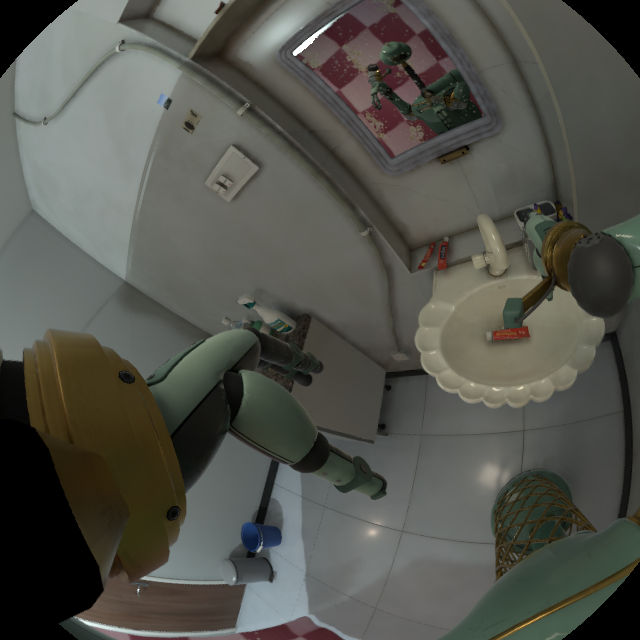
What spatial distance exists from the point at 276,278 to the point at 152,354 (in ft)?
3.67

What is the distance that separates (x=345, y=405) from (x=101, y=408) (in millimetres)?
1193

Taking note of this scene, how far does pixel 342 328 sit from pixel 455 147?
895mm

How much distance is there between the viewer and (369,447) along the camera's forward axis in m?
1.41

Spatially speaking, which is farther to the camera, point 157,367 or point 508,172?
point 157,367

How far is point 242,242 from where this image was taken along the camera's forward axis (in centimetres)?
78.1

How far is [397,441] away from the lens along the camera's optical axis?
1303 millimetres

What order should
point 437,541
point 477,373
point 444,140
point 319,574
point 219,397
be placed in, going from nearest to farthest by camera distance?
point 219,397 → point 444,140 → point 477,373 → point 437,541 → point 319,574

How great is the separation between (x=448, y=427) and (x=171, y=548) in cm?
212.2

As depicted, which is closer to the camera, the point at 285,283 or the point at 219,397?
the point at 219,397

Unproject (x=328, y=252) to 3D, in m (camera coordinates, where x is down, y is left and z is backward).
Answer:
(-0.213, -0.027, -0.743)

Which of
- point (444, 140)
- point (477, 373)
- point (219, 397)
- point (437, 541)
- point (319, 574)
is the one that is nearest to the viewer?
point (219, 397)

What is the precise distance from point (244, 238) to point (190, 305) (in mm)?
813

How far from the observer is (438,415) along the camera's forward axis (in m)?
1.22

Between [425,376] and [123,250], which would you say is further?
[425,376]

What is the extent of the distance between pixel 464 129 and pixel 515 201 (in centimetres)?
28.1

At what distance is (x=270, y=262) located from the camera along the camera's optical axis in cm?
84.6

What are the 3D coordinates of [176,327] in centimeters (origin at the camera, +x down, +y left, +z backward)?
(5.3, 102.1, -151.2)

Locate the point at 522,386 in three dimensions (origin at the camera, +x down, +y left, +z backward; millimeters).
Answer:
(140, -428, -371)

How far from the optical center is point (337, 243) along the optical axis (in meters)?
0.70

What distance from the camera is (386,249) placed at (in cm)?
67.4

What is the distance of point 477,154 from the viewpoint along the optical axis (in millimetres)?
424

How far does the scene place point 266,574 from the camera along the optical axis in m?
1.12
